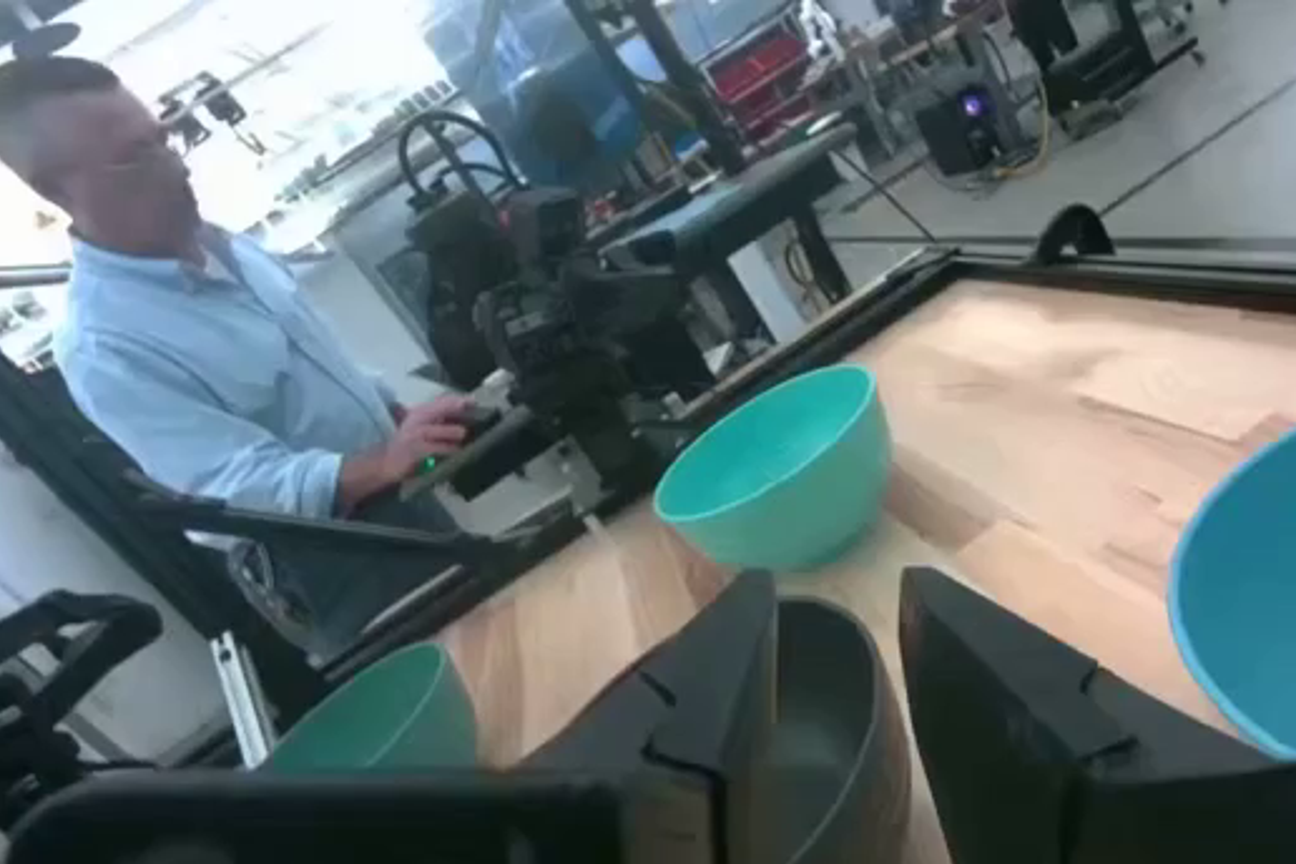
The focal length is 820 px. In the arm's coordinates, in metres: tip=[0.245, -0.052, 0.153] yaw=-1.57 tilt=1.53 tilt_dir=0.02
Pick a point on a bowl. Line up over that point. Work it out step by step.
Bowl: pixel (769, 491)
Where the gripper would land: below the picture
Error right in the picture ≈ -0.061 m
Error up in the picture ≈ 0.278 m
Picture right, in the arm's axes = (cos(yaw), sin(yaw)) = (cos(-1.57), sin(-1.57)) = (0.001, -1.000)
Picture up, in the arm's axes = (-sin(yaw), cos(yaw)) = (1.000, 0.001)
Move = error right * picture right + error up * picture up = -0.061 * (0.001, -1.000) + 0.278 * (1.000, 0.001) = (0.278, 0.061) m
Target = tip + move = (0.245, -0.052) + (0.278, 0.061) = (0.523, 0.009) m
Length of the move = sqrt(0.278^2 + 0.061^2) = 0.285 m
Lined up before moving (within 0.02 m)? 0.285 >= 0.02, so no
